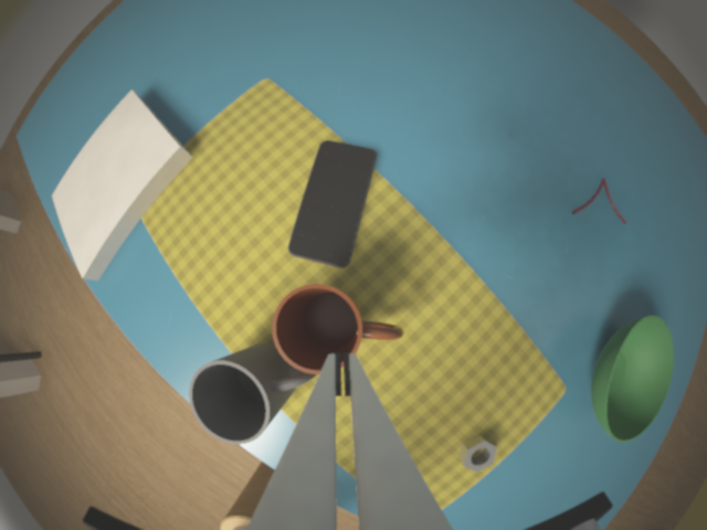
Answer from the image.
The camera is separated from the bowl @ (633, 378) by 275 millimetres.
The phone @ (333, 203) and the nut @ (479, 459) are 349 millimetres apart.
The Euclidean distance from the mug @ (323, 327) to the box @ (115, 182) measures 348 millimetres.
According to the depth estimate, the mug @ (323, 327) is 304 millimetres from the camera.
